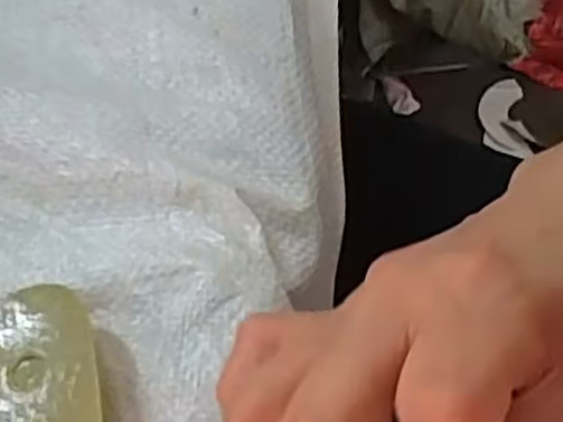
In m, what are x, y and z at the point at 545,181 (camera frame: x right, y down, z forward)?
(0.073, -0.008, 0.224)

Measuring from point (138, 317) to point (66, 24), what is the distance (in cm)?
12.5

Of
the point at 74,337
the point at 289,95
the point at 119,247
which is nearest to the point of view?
the point at 74,337

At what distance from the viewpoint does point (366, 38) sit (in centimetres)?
99.3

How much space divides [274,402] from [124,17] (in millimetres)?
192

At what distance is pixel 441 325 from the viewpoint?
0.165 metres

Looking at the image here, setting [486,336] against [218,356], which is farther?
[218,356]

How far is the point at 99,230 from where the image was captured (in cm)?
29.3

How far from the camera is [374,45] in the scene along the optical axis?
3.311 ft

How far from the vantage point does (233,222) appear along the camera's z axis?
288 mm

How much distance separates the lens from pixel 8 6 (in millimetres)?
336

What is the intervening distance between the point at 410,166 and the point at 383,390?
34.9 cm

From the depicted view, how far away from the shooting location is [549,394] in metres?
0.187

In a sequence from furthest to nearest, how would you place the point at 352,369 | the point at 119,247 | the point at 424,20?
1. the point at 424,20
2. the point at 119,247
3. the point at 352,369

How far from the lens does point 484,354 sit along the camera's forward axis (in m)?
0.160

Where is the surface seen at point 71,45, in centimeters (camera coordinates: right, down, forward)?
(-7.9, -6.3, 32.6)

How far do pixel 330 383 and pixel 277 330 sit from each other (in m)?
0.048

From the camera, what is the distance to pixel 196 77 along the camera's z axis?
0.321m

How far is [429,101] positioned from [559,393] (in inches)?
38.78

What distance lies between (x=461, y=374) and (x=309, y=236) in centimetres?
14.9

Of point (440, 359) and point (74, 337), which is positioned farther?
point (74, 337)

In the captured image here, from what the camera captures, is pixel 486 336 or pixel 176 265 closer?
pixel 486 336

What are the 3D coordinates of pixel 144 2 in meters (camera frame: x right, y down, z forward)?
(-0.053, -0.082, 0.336)
